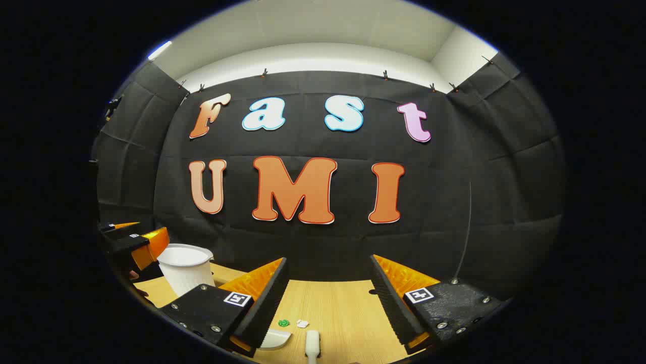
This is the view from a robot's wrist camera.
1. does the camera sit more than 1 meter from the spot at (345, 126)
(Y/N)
N.
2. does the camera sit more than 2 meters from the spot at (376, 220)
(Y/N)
N.
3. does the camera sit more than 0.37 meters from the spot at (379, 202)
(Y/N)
Y.
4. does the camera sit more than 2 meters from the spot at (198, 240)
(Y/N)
N.
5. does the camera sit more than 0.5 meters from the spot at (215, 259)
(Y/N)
Y.
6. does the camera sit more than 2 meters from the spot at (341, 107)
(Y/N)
N.
